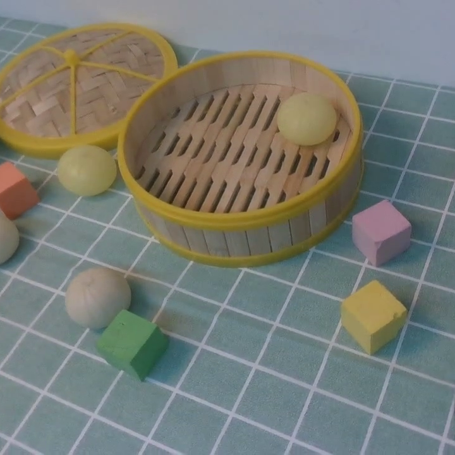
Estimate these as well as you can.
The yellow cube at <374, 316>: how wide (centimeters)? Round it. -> Approximately 5 cm.
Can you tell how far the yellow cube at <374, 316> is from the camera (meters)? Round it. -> 0.42 m or so.
